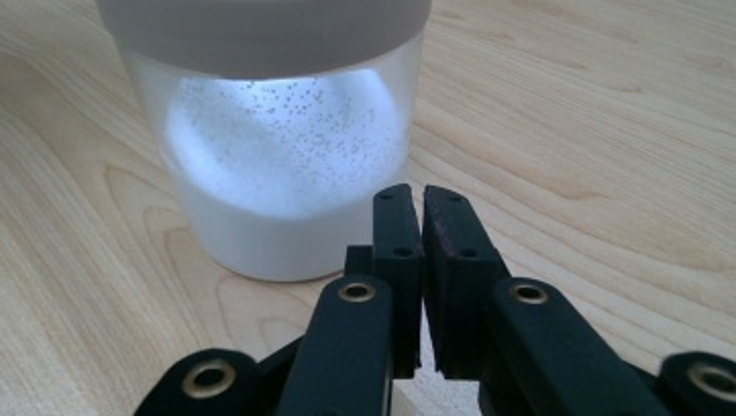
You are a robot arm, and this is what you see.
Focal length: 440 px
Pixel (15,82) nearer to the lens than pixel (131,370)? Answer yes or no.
No.
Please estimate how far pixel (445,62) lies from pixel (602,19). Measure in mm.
135 mm.
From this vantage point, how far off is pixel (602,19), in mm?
294 mm.
